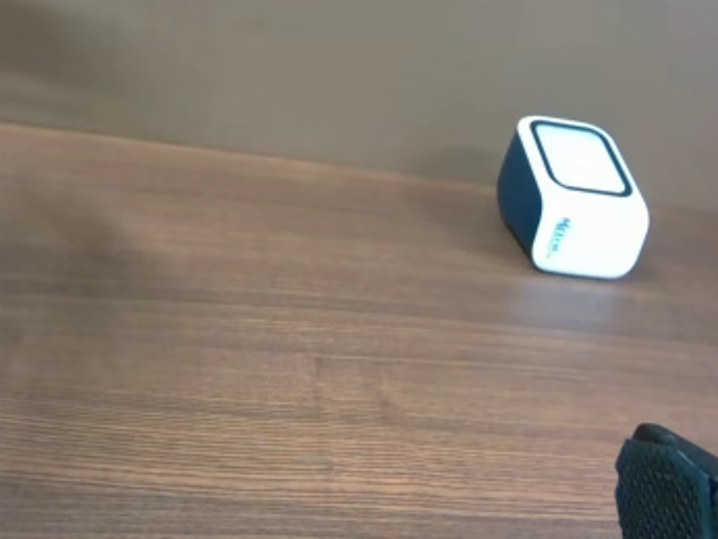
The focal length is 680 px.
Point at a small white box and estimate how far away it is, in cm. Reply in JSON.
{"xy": [569, 195], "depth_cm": 51.0}
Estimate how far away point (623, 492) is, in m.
0.089
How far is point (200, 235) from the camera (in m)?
0.491
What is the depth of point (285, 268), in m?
0.471
